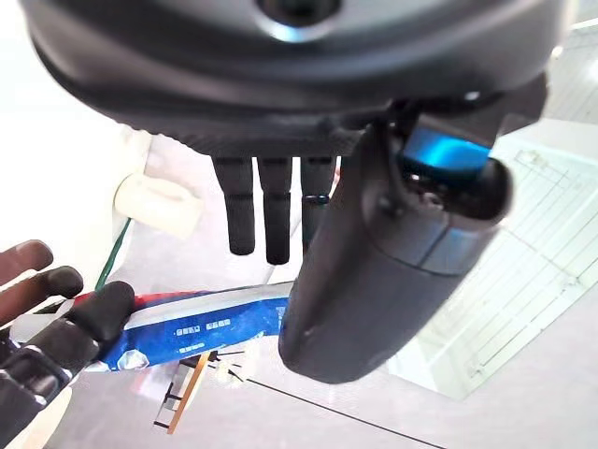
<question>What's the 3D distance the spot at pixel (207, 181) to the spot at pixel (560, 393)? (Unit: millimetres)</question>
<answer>1023mm.</answer>
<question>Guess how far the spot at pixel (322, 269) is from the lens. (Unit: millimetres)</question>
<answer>61mm.</answer>
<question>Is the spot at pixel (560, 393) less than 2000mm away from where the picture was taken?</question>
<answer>Yes.</answer>
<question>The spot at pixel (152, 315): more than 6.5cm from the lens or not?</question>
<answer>Yes.</answer>
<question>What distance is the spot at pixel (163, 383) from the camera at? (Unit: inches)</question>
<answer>23.4in.</answer>
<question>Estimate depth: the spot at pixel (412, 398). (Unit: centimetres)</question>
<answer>77.0cm.</answer>
